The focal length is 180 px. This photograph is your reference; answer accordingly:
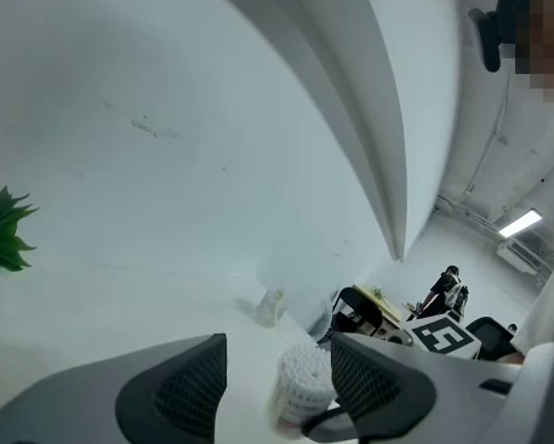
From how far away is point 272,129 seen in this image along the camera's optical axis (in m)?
0.430

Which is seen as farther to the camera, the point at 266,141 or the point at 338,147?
the point at 338,147

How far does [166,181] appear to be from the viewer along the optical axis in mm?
326

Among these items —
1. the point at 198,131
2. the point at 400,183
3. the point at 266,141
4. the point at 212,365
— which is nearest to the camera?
the point at 212,365

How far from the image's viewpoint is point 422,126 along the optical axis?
681 mm

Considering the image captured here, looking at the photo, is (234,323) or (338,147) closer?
(234,323)

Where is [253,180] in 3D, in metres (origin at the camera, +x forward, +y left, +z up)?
(0.463, 0.058, 0.107)

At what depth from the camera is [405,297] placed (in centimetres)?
336.1

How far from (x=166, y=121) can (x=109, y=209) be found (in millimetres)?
188

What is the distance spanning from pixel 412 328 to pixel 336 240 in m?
0.835

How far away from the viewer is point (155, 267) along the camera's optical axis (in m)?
0.375

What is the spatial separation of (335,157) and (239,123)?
0.395 meters

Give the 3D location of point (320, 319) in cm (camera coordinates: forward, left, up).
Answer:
(162.4, -43.3, -95.9)

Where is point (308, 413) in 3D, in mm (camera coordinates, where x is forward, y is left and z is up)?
(94, -24, -142)

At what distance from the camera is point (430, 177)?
1.465 meters

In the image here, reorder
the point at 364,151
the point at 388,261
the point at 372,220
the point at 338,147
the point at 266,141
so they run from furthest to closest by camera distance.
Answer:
the point at 388,261, the point at 372,220, the point at 364,151, the point at 338,147, the point at 266,141

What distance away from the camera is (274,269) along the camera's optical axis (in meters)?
0.703

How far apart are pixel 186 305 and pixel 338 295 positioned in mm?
1525

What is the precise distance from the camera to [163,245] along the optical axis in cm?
37.0

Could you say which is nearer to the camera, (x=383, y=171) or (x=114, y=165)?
(x=114, y=165)

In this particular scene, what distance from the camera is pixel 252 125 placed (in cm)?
39.5

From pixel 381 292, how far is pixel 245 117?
2264mm

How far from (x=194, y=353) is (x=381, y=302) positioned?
7.313 ft
